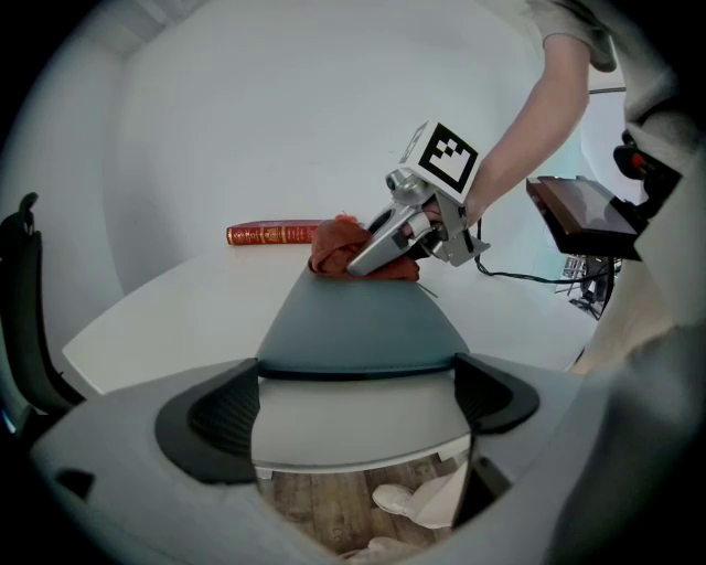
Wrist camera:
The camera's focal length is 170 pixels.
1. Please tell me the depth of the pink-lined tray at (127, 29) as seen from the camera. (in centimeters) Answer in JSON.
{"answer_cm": null}
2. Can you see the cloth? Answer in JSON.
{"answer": true}
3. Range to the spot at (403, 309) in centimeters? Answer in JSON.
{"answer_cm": 12.7}
